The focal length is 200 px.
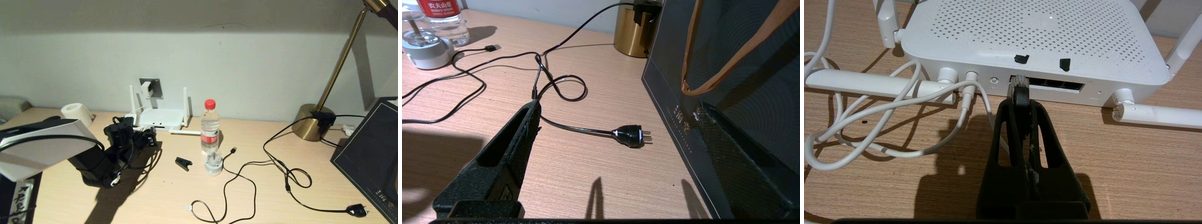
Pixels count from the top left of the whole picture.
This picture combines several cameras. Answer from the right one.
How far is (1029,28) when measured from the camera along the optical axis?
15.6cm

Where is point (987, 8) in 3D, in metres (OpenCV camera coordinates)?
(-0.011, -0.086, 0.163)

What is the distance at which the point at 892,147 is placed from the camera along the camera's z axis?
135 mm

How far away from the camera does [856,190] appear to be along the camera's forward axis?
119 mm

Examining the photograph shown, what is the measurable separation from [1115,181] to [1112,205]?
0.017m

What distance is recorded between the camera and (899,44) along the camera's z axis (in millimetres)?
183

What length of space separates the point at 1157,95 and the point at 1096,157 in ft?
0.326

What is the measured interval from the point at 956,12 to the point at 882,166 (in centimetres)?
12.4

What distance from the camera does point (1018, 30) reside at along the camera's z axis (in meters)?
0.154

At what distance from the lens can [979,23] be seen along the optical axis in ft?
0.503

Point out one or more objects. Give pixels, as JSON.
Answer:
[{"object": "ethernet cable", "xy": [1020, 95]}]

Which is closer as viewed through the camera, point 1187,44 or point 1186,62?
point 1187,44

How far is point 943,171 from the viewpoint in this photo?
5.09 inches

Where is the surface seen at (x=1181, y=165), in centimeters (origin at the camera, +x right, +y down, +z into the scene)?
(13.6, 3.8, 14.8)

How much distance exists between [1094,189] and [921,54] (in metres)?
0.147

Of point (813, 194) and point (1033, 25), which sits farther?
point (1033, 25)

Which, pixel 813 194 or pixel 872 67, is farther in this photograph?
pixel 872 67

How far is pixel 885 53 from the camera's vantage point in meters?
0.176
